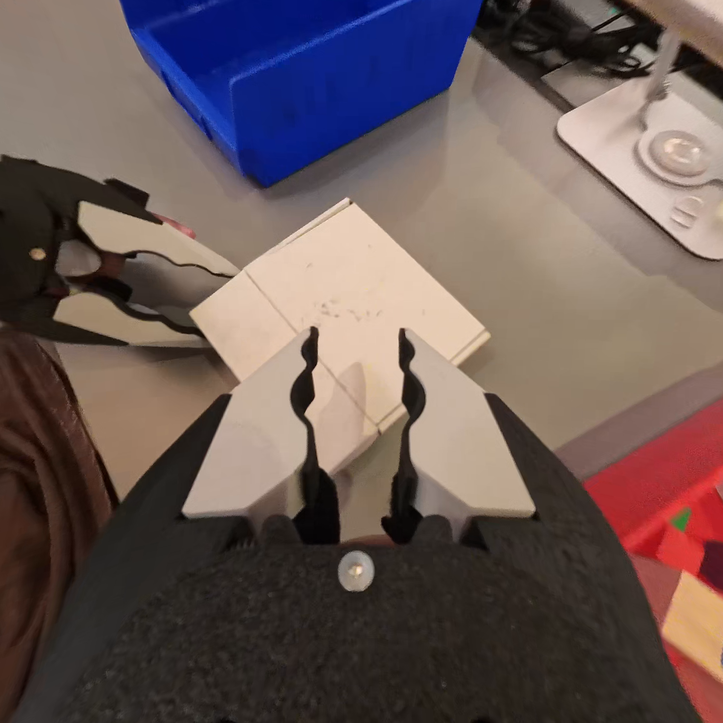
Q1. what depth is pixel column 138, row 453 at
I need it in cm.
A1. Around 23.4 cm.

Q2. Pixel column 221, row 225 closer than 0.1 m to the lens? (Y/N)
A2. N.

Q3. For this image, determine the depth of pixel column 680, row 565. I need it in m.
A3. I'd say 0.194 m.

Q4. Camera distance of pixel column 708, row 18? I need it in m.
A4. I'd say 0.206 m.

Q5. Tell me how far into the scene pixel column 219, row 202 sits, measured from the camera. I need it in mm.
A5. Its depth is about 308 mm.

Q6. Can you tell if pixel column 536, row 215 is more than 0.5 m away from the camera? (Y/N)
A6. N.

